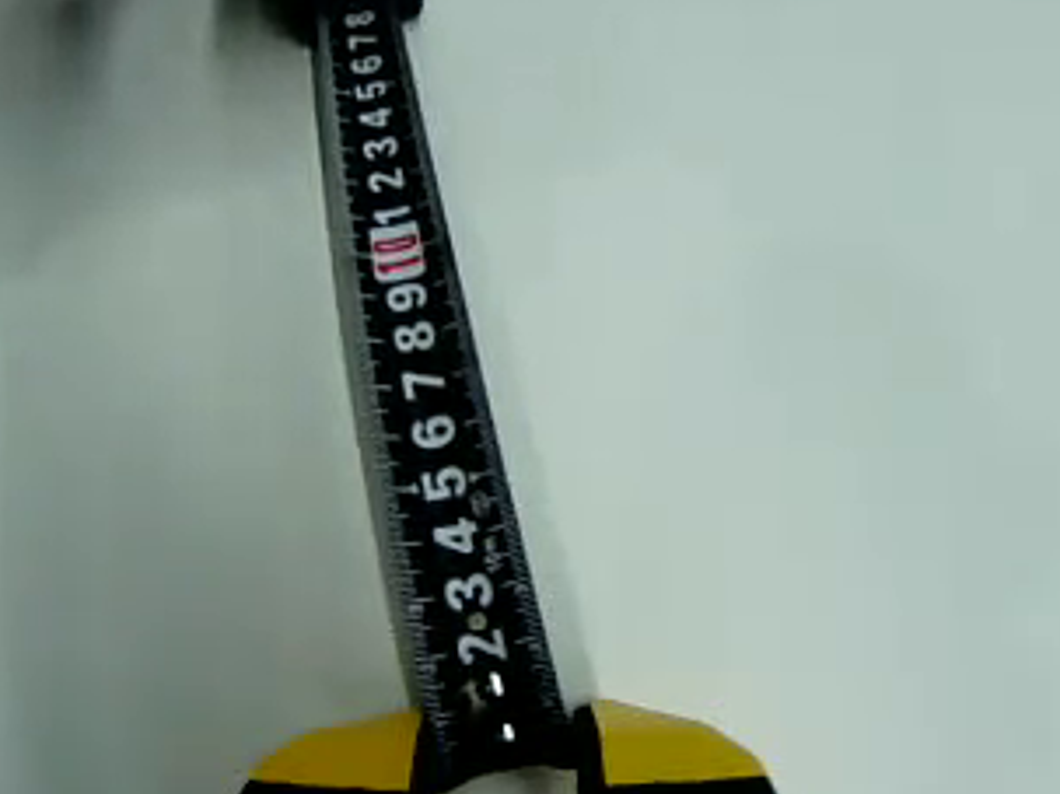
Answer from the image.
Input: I'm about to grab the tape measure seen at (467, 606). How wide is it in inches?
Output: 0.9 in
